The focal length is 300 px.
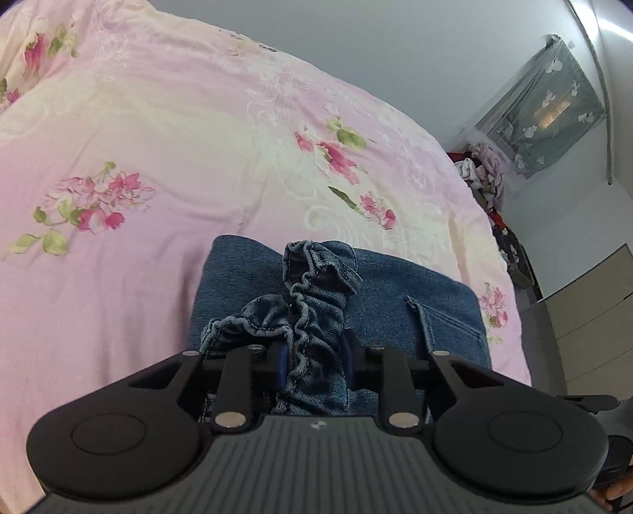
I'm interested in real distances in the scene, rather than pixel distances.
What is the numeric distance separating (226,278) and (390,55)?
1.681 meters

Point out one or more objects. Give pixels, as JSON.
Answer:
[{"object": "gathered elastic waistband", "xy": [316, 300]}]

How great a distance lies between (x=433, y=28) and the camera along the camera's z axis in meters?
1.130

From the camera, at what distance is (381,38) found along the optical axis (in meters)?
1.212

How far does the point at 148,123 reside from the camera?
0.910 feet

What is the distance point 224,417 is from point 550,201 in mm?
3018

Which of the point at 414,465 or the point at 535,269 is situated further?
the point at 535,269

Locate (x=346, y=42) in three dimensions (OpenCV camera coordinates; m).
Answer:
(0.157, -1.188, 1.247)

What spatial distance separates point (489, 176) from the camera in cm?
159.6

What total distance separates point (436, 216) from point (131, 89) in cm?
53.4

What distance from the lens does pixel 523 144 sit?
1685 millimetres

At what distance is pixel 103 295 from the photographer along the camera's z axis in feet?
0.598

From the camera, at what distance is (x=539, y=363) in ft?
5.957

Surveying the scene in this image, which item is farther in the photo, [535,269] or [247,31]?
[535,269]

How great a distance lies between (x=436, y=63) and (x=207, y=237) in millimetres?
1775

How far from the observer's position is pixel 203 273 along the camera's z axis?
0.221 m

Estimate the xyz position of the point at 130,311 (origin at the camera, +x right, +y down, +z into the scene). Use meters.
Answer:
(-0.142, 0.037, 0.189)

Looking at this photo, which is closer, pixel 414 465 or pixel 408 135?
pixel 414 465
